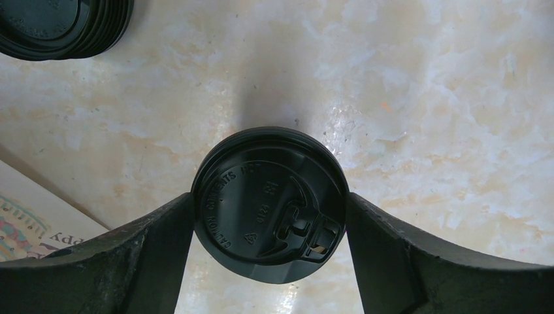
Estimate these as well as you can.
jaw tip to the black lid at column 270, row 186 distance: 1.0 cm
